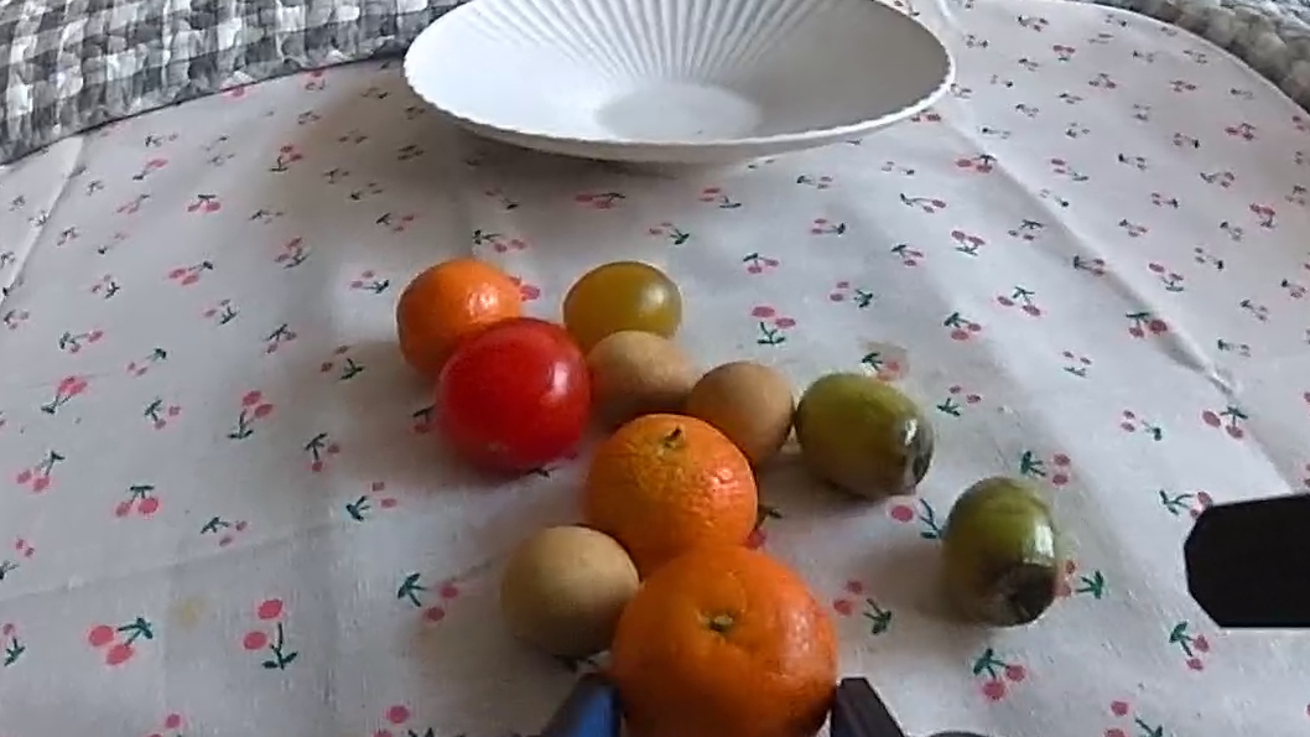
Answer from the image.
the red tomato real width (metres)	0.04
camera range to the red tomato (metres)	0.21
